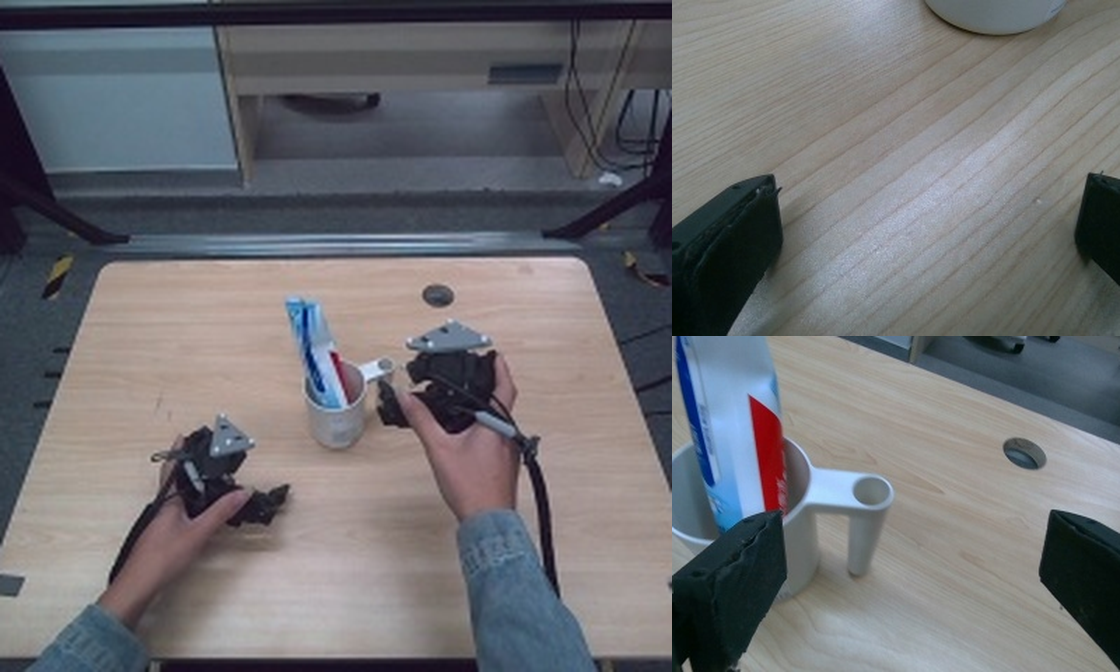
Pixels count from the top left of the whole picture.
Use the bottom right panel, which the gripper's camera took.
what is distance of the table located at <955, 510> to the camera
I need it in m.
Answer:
About 0.282 m
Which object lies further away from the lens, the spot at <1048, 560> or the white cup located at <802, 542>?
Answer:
The white cup located at <802, 542>
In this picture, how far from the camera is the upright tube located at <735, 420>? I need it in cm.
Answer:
About 14.1 cm
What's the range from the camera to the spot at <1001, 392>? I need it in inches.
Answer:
About 59.2 in
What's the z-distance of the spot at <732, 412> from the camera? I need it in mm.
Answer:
About 139 mm
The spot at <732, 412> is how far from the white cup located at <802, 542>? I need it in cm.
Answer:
About 7.5 cm
